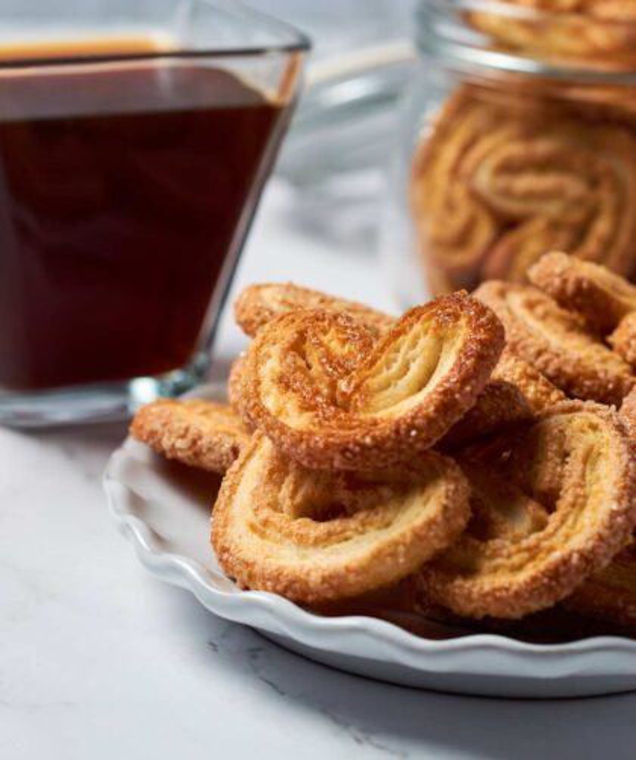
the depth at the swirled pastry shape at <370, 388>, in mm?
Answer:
Roughly 495 millimeters.
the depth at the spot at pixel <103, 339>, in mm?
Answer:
Roughly 651 millimeters.
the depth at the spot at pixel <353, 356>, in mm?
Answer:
Roughly 513 millimeters.
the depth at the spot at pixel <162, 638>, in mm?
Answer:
Roughly 514 millimeters.
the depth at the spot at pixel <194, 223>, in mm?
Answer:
Roughly 649 millimeters.
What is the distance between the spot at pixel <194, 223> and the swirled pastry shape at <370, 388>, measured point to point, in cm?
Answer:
It comes to 16.8 centimeters.
